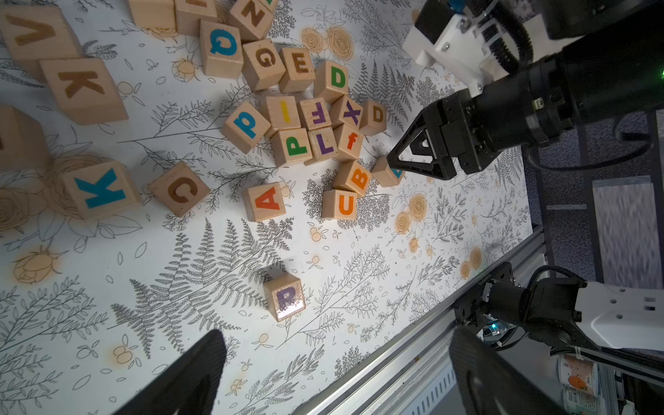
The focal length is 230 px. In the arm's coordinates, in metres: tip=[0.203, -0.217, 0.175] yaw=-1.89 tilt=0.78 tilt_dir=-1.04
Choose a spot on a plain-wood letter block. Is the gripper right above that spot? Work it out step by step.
Plain-wood letter block: pixel (81, 84)
Going straight down, the gripper lands at: (247, 274)
Gap right in the image ≈ -0.114 m
Gap up in the image ≈ 0.130 m
Image right, in the arm's axes = (cos(yaw), sin(yaw)) = (cos(-1.89), sin(-1.89)) = (-0.314, -0.949)
Image up, in the arm's axes = (-sin(yaw), cos(yaw)) = (0.949, -0.314)
Move = gap right * image right + gap up * image up = -0.114 * (-0.314, -0.949) + 0.130 * (0.949, -0.314) = (0.159, 0.067) m
Goal = tip + move = (0.203, -0.217) + (0.159, 0.067) = (0.362, -0.150) m
Distance to move = sqrt(0.159^2 + 0.067^2) = 0.173 m
Lined up (within 0.02 m)? 0.173 >= 0.02, so no
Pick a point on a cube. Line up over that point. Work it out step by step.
Cube: pixel (178, 187)
Going straight down, the gripper lands at: (247, 274)
Gap right in the image ≈ -0.058 m
Gap up in the image ≈ 0.070 m
Image right, in the arm's axes = (cos(yaw), sin(yaw)) = (cos(-1.89), sin(-1.89)) = (-0.314, -0.949)
Image up, in the arm's axes = (-sin(yaw), cos(yaw)) = (0.949, -0.314)
Move = gap right * image right + gap up * image up = -0.058 * (-0.314, -0.949) + 0.070 * (0.949, -0.314) = (0.085, 0.033) m
Goal = tip + move = (0.203, -0.217) + (0.085, 0.033) = (0.288, -0.184) m
Distance to move = sqrt(0.085^2 + 0.033^2) = 0.091 m
Lined up to begin with (within 0.02 m)? 0.091 >= 0.02, so no
